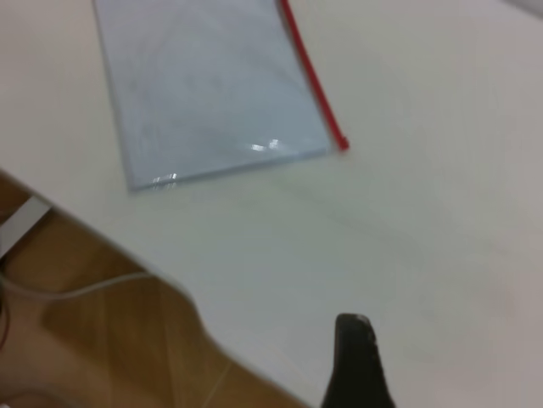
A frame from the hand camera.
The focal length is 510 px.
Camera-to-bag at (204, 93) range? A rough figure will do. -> Approx. 0.58 m
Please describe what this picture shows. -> The picture shows a clear, flat plastic pouch with a red strip along one edge lying on a white surface, with a brown floor and a pale cable below and a black gripper finger at the bottom edge.
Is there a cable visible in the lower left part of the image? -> Yes, a pale cable is visible in the lower left part of the image.
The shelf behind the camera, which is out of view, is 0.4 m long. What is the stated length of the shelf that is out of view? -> 0.4 m
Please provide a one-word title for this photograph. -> Tabletop
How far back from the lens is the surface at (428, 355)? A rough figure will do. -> Approx. 0.47 m
